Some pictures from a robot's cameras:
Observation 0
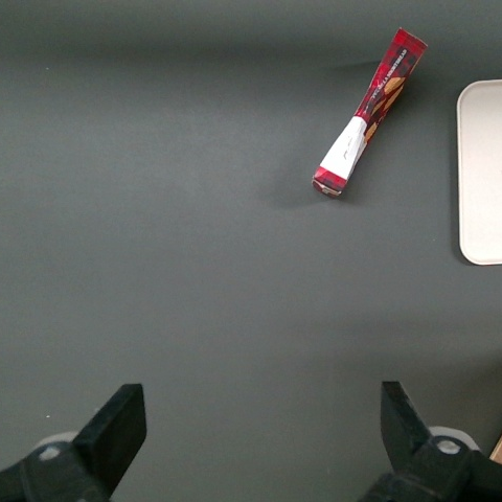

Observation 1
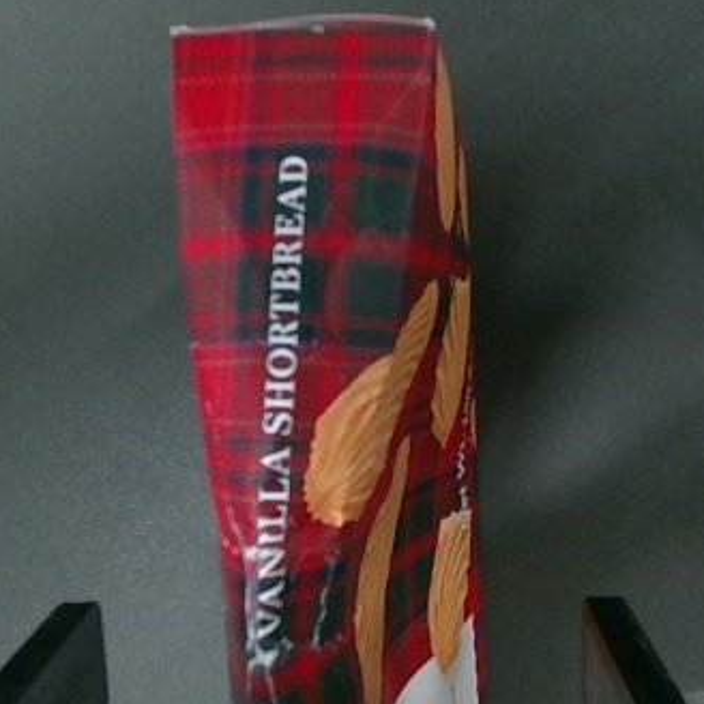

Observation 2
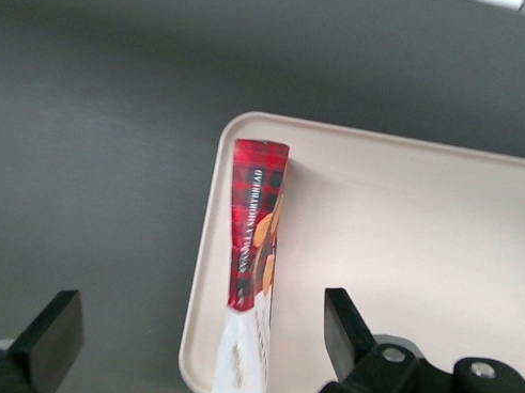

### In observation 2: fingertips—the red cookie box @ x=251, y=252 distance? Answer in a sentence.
Measured at the fingertips, my distance to the red cookie box @ x=251, y=252 is 130 mm.

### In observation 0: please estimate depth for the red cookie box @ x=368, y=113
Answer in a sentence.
The red cookie box @ x=368, y=113 sits 490 mm from the camera.

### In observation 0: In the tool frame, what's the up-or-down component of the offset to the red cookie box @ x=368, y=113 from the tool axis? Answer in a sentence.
In the end effector frame, the vertical misalignment between the approach axis and the red cookie box @ x=368, y=113 is 168 mm up.

